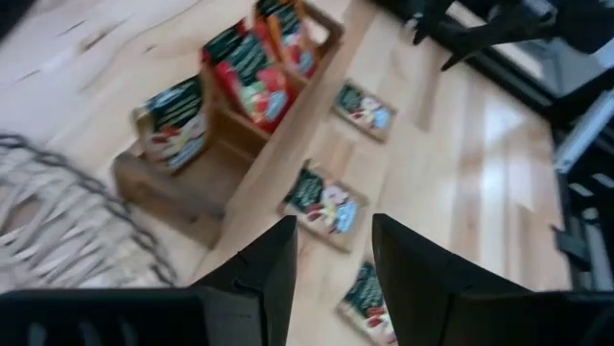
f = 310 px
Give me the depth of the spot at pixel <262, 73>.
Around 25.0 cm.

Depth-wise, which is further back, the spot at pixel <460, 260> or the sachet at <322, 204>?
The sachet at <322, 204> is further.

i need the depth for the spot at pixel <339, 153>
Approximately 32.5 cm.

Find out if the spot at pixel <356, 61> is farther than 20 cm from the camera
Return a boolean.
true

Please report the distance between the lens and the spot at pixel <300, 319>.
Looks like 23.6 cm.

